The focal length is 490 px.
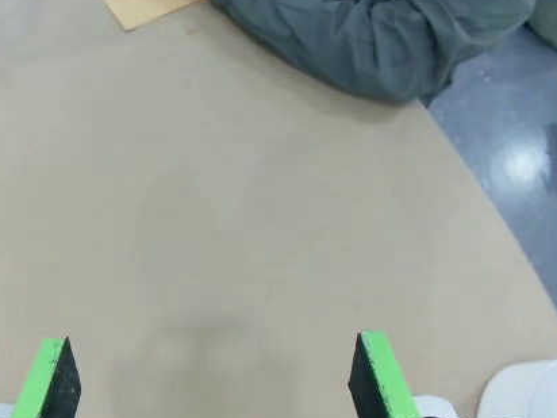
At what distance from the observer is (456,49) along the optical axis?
46.1cm

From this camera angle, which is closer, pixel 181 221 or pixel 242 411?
pixel 242 411

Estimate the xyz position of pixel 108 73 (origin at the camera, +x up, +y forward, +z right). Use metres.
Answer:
(0.149, 0.502, -0.184)

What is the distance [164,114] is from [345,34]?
20.6 centimetres

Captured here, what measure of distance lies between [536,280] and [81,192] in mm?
504

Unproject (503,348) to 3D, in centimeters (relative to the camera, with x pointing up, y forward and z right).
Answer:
(-14.7, 47.7, 24.5)

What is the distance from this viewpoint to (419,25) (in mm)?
464

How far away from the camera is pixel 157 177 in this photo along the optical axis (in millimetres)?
474

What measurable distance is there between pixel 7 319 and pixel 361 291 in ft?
1.13

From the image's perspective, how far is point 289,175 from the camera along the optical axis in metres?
0.50

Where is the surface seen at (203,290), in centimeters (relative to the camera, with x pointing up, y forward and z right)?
(-7.5, 44.7, -6.9)

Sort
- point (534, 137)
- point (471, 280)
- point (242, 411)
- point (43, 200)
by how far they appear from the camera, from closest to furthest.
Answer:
point (242, 411), point (43, 200), point (471, 280), point (534, 137)

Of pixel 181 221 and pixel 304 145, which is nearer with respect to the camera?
pixel 181 221

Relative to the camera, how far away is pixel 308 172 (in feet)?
1.65

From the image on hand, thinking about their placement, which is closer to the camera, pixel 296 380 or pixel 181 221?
pixel 296 380

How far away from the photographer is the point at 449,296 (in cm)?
48.5

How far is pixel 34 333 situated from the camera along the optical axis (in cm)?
40.7

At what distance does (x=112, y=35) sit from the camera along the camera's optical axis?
20.43 inches

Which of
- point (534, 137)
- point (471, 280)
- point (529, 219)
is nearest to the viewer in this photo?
point (471, 280)

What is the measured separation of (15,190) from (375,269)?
1.217 ft

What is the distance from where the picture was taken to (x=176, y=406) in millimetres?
411

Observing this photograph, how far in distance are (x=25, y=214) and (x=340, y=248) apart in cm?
31.5

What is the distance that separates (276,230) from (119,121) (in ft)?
0.65
